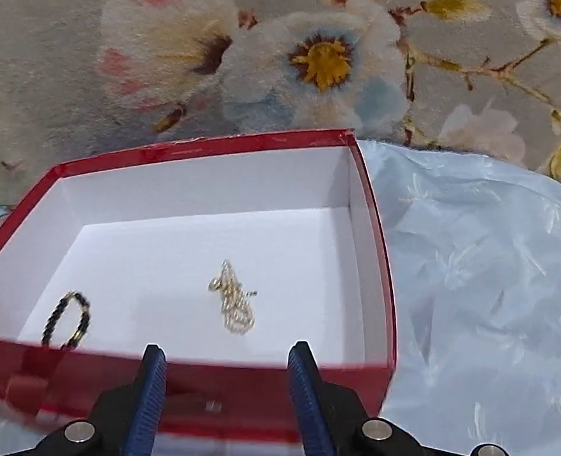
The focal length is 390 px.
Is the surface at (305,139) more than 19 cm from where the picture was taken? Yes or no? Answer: yes
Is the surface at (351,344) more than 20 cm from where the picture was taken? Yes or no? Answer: yes
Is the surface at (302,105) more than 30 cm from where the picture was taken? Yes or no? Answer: yes
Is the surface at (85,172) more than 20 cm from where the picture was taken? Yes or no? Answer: yes
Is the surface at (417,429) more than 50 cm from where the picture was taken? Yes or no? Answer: no
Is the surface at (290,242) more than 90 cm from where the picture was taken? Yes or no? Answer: no
